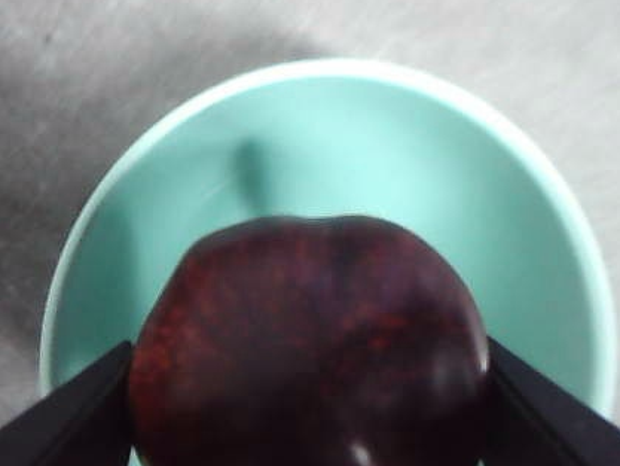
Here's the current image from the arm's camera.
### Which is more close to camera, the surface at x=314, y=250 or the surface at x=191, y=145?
the surface at x=314, y=250

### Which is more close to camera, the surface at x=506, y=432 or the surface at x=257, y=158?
the surface at x=506, y=432

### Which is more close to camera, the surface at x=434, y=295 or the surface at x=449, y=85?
the surface at x=434, y=295

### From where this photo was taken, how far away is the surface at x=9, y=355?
18.2cm

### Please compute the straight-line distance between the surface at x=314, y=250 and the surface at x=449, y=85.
12.0cm

